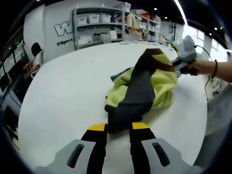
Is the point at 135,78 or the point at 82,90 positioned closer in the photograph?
the point at 135,78

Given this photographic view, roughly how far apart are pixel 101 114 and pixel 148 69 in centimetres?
14.4

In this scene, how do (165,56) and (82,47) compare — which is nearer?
(165,56)

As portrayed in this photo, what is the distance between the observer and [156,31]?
3.097 metres

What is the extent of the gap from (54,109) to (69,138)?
0.108 meters

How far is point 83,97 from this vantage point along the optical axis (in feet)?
0.655

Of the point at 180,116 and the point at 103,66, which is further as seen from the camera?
the point at 103,66

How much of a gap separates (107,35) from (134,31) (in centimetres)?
91.0

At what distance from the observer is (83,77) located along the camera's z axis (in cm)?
27.9

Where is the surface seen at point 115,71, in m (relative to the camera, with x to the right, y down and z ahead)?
(-0.009, -0.061, 0.307)

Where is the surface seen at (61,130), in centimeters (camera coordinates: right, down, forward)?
(-12.5, 9.7, 11.8)

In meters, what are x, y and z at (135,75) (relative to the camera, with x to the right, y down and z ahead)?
(0.039, -0.023, 0.160)

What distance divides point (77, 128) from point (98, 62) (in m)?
0.336

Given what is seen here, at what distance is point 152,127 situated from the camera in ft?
0.425

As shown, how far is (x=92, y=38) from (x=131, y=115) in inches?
111.01

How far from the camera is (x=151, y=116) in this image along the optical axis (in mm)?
152

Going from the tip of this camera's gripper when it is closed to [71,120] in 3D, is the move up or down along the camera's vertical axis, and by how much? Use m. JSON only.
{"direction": "down", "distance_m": 0.027}

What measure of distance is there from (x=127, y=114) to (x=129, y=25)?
1.673 metres

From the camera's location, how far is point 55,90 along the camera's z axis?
0.721 ft

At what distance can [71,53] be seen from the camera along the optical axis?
0.684 metres

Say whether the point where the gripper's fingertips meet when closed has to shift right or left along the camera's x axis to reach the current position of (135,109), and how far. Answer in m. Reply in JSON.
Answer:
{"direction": "right", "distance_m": 0.029}

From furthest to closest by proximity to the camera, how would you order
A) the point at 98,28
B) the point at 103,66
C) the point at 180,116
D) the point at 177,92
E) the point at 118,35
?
the point at 118,35
the point at 98,28
the point at 103,66
the point at 177,92
the point at 180,116

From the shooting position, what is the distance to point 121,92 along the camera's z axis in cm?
16.9

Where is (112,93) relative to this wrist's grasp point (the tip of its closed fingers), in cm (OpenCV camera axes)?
(-0.9, -3.4, 5.0)

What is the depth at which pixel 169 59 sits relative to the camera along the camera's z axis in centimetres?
50.9

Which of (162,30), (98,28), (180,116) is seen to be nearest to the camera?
(180,116)

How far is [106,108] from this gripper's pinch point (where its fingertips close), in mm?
33
